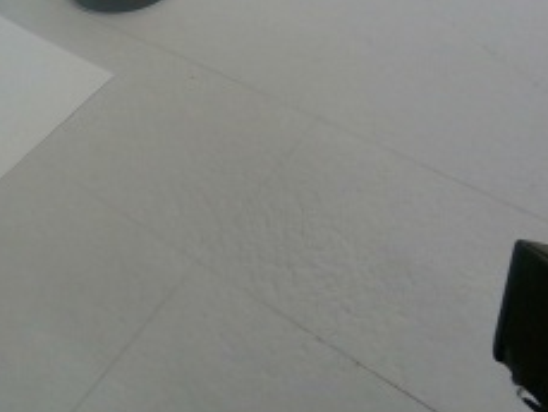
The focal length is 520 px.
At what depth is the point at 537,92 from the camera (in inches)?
10.42

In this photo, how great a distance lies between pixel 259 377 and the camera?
180mm

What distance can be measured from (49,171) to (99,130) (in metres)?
0.031

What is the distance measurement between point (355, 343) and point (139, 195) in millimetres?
106

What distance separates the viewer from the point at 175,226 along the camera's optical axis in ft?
0.696

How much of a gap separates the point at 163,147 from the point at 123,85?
48 mm

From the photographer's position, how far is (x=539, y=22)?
294 mm

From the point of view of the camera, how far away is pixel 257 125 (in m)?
0.246

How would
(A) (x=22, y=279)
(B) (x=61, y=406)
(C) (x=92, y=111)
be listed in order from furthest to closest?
(C) (x=92, y=111), (A) (x=22, y=279), (B) (x=61, y=406)

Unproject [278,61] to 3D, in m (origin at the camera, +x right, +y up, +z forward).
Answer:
(0.001, 0.073, 0.271)

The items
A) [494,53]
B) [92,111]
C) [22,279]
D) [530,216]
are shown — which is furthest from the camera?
[494,53]

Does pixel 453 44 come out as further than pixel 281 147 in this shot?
Yes

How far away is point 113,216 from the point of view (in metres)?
0.213

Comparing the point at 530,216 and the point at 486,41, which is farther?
the point at 486,41

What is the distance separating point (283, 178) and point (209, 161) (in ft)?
0.111

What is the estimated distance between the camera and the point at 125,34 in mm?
279

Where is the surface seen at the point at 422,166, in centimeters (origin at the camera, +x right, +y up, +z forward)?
(6.2, 1.7, 23.6)

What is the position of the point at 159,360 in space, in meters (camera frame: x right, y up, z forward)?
(-0.041, -0.055, 0.180)

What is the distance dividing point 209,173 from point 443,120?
110mm

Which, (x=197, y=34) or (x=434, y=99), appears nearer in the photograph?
(x=434, y=99)

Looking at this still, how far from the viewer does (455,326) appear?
195 mm

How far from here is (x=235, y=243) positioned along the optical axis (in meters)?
0.210

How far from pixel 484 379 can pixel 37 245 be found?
0.174 metres
